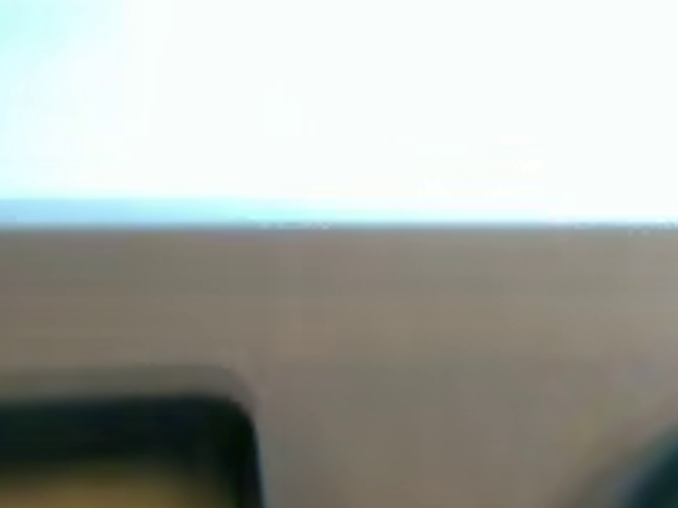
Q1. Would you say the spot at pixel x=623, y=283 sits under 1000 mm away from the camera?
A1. Yes

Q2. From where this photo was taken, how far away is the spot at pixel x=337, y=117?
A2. It's 627 mm away.

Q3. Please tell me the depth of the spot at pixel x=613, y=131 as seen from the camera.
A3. Maybe 649 mm.

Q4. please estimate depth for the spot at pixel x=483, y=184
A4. 655 mm.

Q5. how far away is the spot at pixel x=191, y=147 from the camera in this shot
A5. About 627 mm from the camera.

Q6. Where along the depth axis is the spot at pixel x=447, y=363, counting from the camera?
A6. That's 520 mm.

